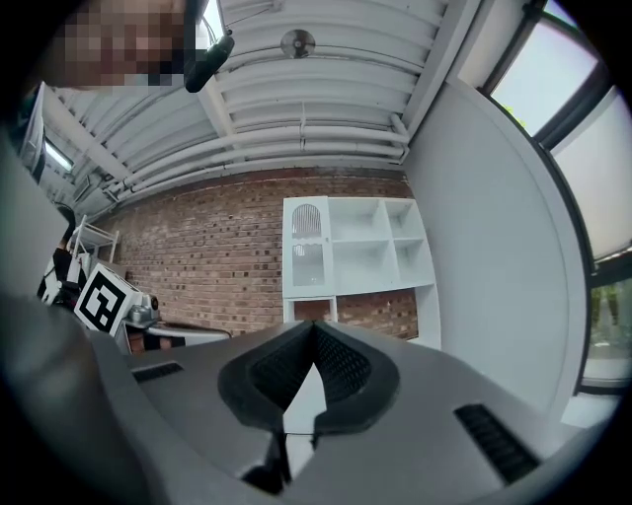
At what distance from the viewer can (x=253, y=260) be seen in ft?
3.751

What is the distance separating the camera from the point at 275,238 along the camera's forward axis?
1202 mm

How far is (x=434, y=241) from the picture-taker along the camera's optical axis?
112.1 centimetres

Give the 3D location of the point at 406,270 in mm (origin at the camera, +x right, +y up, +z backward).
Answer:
(691, -164, -1063)

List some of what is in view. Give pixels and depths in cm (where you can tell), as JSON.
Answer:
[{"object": "ribbed ceiling", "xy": [326, 119], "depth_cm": 122.9}, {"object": "round lamp", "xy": [297, 42]}]

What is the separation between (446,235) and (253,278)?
1587 millimetres

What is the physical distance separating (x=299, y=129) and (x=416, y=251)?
1302 millimetres

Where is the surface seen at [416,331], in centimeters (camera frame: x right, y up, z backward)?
(81.0, -67.8, -101.0)

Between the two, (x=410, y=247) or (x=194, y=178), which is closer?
(x=410, y=247)

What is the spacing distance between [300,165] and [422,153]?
1225mm

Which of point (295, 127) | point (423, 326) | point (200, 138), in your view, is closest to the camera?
point (423, 326)

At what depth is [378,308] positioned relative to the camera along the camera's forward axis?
1.068m

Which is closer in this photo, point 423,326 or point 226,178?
point 423,326

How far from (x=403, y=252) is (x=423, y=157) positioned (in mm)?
959

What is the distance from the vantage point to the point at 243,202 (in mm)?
1297

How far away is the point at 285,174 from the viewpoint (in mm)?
1404

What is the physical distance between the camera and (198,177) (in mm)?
1353

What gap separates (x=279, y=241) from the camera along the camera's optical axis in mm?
1197
